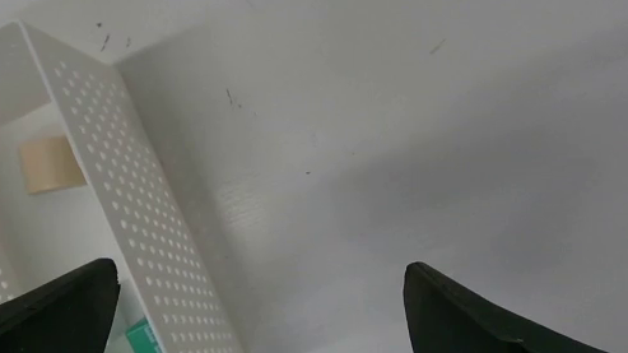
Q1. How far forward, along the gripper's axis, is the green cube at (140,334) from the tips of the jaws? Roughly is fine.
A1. about 4 cm

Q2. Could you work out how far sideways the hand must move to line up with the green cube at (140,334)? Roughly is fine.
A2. left by 7 cm

